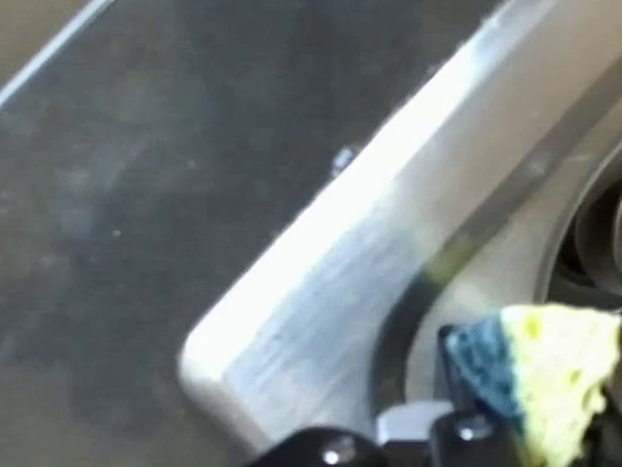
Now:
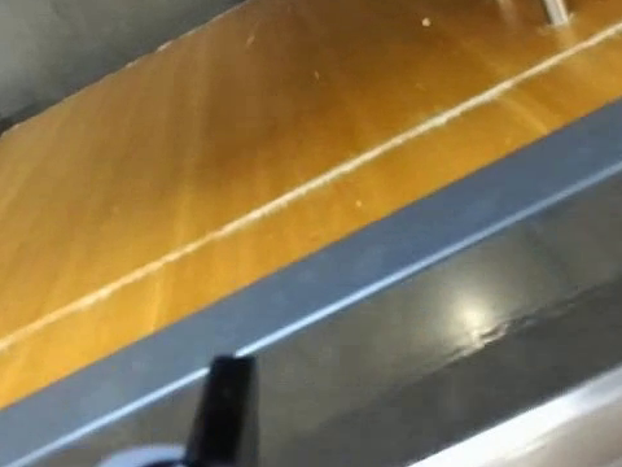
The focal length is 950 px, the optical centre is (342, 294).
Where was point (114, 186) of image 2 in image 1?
hidden
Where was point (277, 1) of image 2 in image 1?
out of view
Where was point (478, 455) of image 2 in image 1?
out of view
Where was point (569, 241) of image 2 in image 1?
out of view
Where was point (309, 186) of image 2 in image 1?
out of view
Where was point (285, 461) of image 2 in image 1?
out of view
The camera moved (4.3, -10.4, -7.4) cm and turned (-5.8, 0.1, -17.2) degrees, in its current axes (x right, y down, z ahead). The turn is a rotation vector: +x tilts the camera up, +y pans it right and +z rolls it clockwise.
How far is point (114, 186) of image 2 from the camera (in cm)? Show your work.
Same point in image 1: hidden, so can't triangulate
Depth ≈ 54.2 cm
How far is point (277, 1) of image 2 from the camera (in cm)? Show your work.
Same point in image 1: out of view, so can't triangulate
Depth ≈ 86.8 cm
